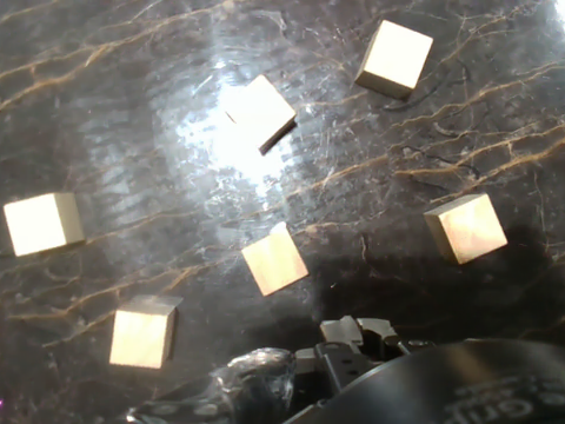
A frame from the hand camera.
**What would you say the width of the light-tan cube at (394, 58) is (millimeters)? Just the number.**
32

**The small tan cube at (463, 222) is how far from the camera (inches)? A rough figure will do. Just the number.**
12

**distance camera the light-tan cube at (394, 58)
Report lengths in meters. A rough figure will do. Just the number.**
0.30

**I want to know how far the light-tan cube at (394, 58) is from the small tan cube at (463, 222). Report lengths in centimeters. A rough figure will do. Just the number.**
10

